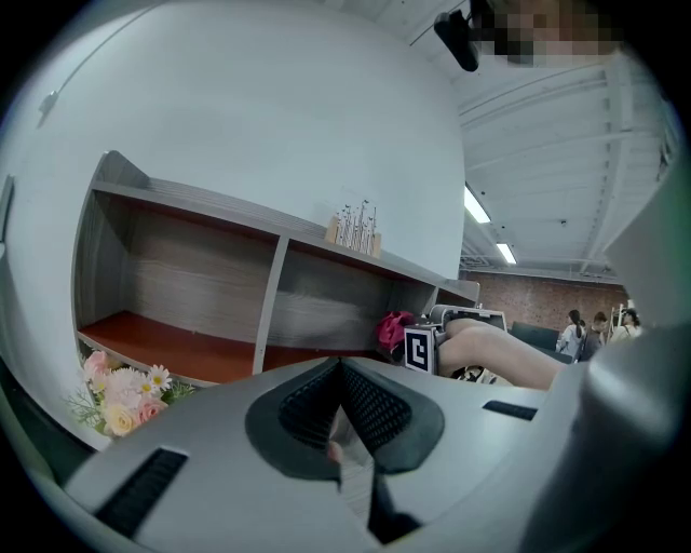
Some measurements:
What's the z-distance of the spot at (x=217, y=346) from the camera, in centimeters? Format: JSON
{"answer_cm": 23.2}
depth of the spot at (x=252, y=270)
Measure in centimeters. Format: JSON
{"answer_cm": 28.1}
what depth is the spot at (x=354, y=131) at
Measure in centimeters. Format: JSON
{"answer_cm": 34.9}
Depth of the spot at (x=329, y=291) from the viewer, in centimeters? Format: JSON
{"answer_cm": 35.8}
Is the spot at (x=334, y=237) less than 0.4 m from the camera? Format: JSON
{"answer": true}
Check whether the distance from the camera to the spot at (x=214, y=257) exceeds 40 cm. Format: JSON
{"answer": false}
